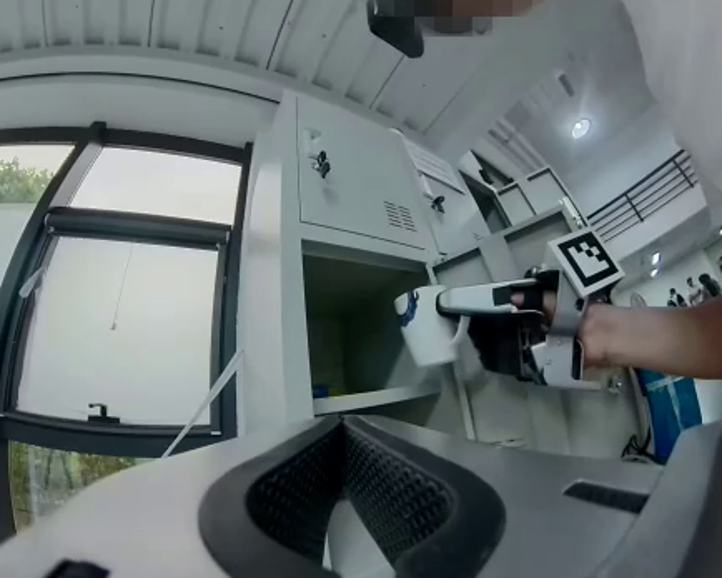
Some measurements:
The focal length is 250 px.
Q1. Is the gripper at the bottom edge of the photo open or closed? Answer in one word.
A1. Open

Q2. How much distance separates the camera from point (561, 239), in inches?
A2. Around 8.8 in

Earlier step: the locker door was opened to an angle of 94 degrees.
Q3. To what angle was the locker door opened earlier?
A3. 94 degrees

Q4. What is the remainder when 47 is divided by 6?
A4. The remainder is 5.

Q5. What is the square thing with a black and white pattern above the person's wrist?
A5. It is a printed marker tag.

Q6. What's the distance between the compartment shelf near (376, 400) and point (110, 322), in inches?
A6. Around 37.6 in

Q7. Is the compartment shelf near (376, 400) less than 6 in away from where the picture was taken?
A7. No

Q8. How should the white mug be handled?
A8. Grip it gently and keep it upright.

